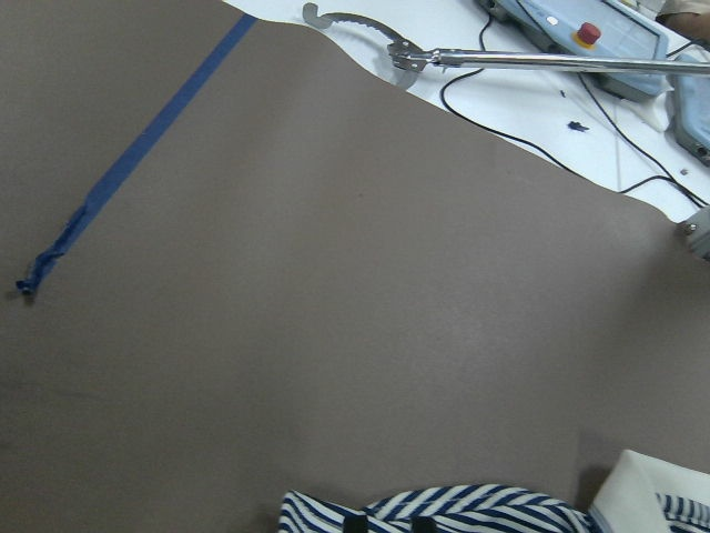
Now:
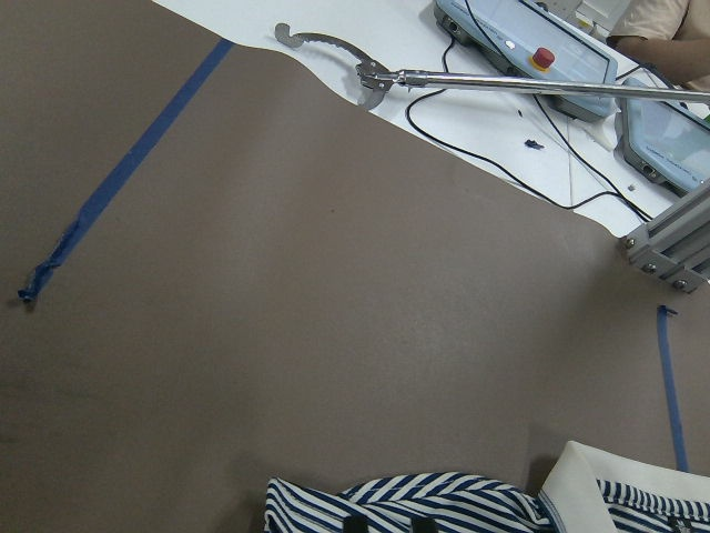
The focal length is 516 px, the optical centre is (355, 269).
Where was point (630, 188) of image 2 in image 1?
[683, 172]
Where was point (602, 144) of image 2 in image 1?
[652, 126]
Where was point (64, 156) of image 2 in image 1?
[72, 137]
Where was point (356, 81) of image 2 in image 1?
[388, 62]
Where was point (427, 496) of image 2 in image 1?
[463, 512]
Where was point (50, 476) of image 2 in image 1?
[46, 485]
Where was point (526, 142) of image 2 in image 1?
[569, 124]
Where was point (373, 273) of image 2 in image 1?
[403, 263]
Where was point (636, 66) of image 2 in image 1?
[687, 42]
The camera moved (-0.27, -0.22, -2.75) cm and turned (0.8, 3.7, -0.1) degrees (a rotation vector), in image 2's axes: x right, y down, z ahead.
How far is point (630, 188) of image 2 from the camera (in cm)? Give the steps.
Same point in image 1: (683, 172)
Lens distortion: small
Corrected for the turn = (683, 172) rotated by (-0.8, -3.7, 0.1) degrees = (637, 183)
Disparity in x = 637 − 630 = 7 px, too small to triangulate
Depth by eye ≈ 72.6 cm
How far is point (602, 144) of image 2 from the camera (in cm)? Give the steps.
Same point in image 1: (652, 126)
Lens distortion: small
Corrected for the turn = (652, 126) rotated by (-0.8, -3.7, 0.1) degrees = (608, 139)
Disparity in x = 608 − 602 = 6 px, too small to triangulate
Depth by eye ≈ 75.9 cm
